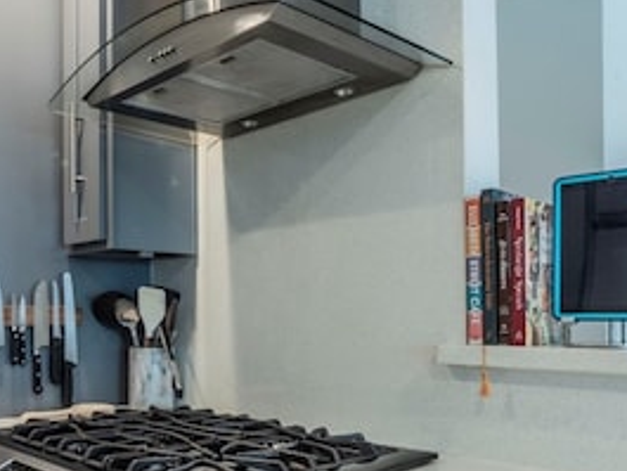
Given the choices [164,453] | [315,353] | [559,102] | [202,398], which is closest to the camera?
[164,453]

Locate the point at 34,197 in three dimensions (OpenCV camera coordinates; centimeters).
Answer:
(-78, -10, 178)

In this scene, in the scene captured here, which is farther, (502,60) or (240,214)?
(502,60)

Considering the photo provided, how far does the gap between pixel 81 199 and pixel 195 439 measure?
0.79m

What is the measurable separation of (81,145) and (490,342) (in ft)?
3.81

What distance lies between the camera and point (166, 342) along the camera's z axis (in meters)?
1.90

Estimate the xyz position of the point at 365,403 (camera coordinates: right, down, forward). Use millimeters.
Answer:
(108, 376, 1470)

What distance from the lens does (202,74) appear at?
1.39 metres

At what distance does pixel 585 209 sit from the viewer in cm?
129

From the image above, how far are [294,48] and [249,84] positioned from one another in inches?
8.3

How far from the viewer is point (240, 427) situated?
143 centimetres

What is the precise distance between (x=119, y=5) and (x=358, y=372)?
1115 mm

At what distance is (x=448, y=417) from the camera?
4.41 ft

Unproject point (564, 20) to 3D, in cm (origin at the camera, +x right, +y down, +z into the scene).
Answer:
(97, -84, 295)

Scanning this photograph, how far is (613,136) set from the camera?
282 centimetres

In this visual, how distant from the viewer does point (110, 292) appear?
193 centimetres

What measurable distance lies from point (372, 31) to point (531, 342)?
2.12 ft

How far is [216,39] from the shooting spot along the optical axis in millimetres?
1223

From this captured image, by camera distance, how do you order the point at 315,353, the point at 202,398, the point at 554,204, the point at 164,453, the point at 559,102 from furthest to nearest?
the point at 559,102
the point at 202,398
the point at 315,353
the point at 554,204
the point at 164,453

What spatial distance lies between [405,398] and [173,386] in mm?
740

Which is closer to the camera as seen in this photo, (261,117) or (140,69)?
(140,69)

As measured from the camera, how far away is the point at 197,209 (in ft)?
6.34
